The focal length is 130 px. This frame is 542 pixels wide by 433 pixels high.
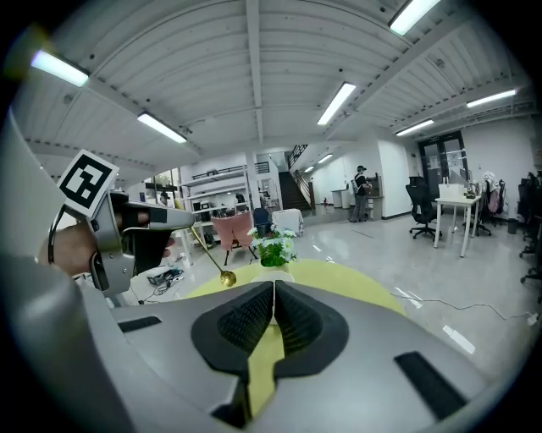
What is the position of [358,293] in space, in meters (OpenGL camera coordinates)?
(0.250, -0.220, -0.311)

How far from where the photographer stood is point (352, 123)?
2.949 metres

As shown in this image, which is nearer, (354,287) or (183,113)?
(354,287)

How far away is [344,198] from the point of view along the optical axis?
4.616m

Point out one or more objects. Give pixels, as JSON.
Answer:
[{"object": "thin gold spoon", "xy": [209, 254]}]

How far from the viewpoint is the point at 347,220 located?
407.1 cm

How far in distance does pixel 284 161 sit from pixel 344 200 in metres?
3.183

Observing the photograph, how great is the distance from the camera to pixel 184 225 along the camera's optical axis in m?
0.171

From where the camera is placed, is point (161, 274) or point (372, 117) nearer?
point (161, 274)

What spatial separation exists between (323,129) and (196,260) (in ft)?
16.863

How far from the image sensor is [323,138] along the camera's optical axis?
3760 millimetres

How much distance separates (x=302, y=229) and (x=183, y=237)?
2.763 metres

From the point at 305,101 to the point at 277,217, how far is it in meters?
2.748

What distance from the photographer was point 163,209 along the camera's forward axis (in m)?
0.144

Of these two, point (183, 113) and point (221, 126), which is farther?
point (221, 126)

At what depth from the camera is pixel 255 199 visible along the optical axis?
3.978m

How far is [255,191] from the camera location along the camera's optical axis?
3.963 m

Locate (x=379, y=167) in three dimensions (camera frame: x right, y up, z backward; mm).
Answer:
(3289, 1608, -3198)
